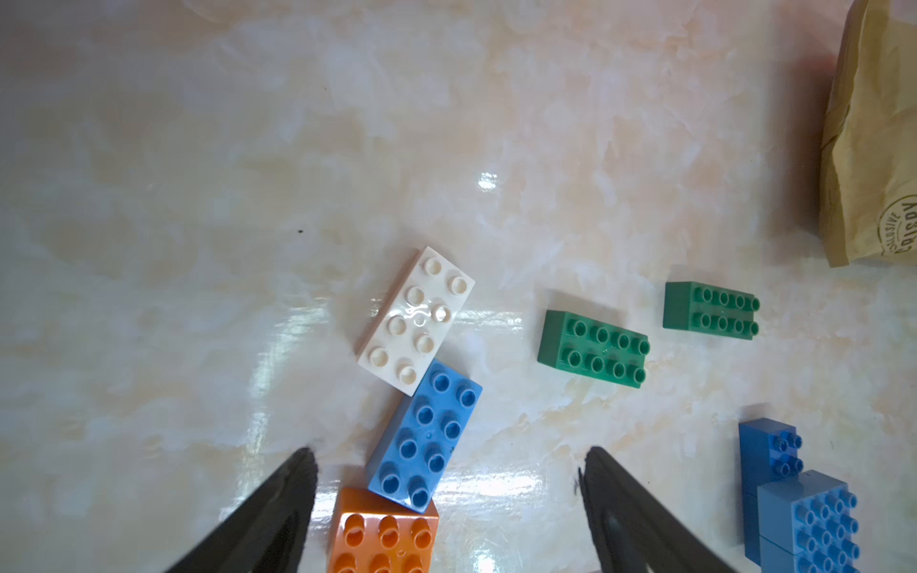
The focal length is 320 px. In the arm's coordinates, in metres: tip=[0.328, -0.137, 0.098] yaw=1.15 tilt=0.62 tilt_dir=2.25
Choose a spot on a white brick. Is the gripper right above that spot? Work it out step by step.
White brick: at (417, 319)
Spot straight below the gripper: (412, 401)
Error right in the image ≈ 0.002 m
Error up in the image ≈ 0.037 m
Image right, in the arm's axes = (cos(yaw), sin(yaw)) = (cos(1.15), sin(1.15)) = (0.408, 0.913)
Image up, in the arm's axes = (-sin(yaw), cos(yaw)) = (-0.913, 0.408)
Move = error right × image right + error up × image up = 0.002 × (0.408, 0.913) + 0.037 × (-0.913, 0.408) = (-0.033, 0.017) m
Target = tip + move = (0.328, -0.137) + (-0.033, 0.017) = (0.295, -0.120) m
Length of the move = √((-0.033)² + 0.017²) = 0.037 m
Lined up (within 0.02 m)? 0.037 ≥ 0.02, so no
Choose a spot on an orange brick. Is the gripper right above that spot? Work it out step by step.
Orange brick: at (385, 534)
Spot straight below the gripper: (412, 401)
Error right in the image ≈ -0.013 m
Error up in the image ≈ -0.054 m
Image right, in the arm's axes = (cos(yaw), sin(yaw)) = (cos(1.15), sin(1.15)) = (0.408, 0.913)
Image up, in the arm's axes = (-sin(yaw), cos(yaw)) = (-0.913, 0.408)
Move = error right × image right + error up × image up = -0.013 × (0.408, 0.913) + (-0.054) × (-0.913, 0.408) = (0.044, -0.034) m
Target = tip + move = (0.328, -0.137) + (0.044, -0.034) = (0.372, -0.171) m
Length of the move = √(0.044² + (-0.034)²) = 0.056 m
Lined up (within 0.02 m)? 0.056 ≥ 0.02, so no
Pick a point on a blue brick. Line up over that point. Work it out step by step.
Blue brick: at (426, 437)
Spot straight below the gripper: (412, 401)
Error right in the image ≈ 0.007 m
Error up in the image ≈ -0.016 m
Image right, in the arm's axes = (cos(yaw), sin(yaw)) = (cos(1.15), sin(1.15)) = (0.408, 0.913)
Image up, in the arm's axes = (-sin(yaw), cos(yaw)) = (-0.913, 0.408)
Move = error right × image right + error up × image up = 0.007 × (0.408, 0.913) + (-0.016) × (-0.913, 0.408) = (0.017, 0.000) m
Target = tip + move = (0.328, -0.137) + (0.017, 0.000) = (0.345, -0.137) m
Length of the move = √(0.017² + 0.000²) = 0.017 m
Lined up before the move (within 0.02 m)? 0.017 < 0.02, so yes
